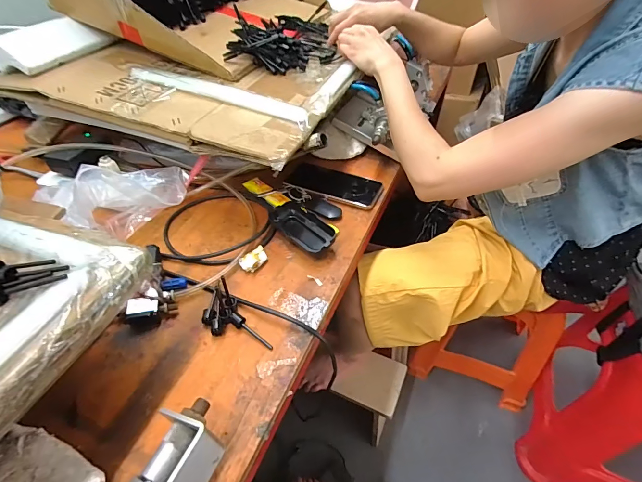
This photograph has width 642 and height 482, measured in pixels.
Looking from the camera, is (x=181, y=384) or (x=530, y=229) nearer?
(x=181, y=384)

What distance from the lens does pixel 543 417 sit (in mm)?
885

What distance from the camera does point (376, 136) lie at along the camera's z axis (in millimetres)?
609

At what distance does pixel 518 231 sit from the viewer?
2.036 ft

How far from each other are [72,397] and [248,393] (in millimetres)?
181

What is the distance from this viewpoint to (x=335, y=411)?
39.82 inches

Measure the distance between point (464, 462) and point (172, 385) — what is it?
894 millimetres

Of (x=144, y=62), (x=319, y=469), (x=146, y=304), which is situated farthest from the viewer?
(x=319, y=469)

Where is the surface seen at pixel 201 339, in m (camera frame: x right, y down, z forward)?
(-0.141, 0.116, 0.412)

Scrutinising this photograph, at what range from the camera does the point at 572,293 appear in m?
0.651

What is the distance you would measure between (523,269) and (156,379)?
23.45 inches

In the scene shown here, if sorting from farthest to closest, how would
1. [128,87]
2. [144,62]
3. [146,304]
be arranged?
1. [144,62]
2. [128,87]
3. [146,304]

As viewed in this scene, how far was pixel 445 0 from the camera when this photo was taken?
1627 millimetres

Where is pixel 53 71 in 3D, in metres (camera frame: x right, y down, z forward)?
(-0.478, -0.301, 0.626)

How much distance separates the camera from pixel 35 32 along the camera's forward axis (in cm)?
62.4

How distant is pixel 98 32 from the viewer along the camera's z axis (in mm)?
664

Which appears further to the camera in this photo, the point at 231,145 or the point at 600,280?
the point at 600,280

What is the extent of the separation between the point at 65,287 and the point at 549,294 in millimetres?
750

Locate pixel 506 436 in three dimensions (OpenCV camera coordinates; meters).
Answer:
(0.510, 0.539, 0.977)

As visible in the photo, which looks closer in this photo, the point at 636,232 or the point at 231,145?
the point at 231,145

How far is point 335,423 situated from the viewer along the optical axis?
0.992 meters

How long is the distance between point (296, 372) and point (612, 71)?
480 mm

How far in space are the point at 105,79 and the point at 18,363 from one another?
0.523 metres
